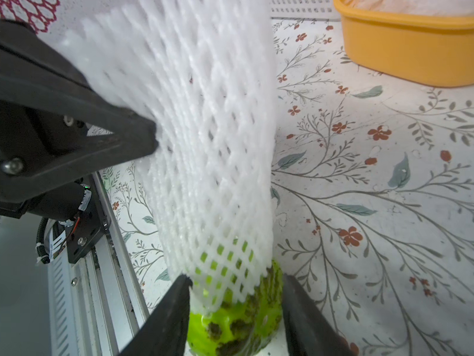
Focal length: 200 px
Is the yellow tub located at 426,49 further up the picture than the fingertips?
yes
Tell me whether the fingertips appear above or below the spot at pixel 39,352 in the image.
above
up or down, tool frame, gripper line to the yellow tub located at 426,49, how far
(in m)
0.100 m up
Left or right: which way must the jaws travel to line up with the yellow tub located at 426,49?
right
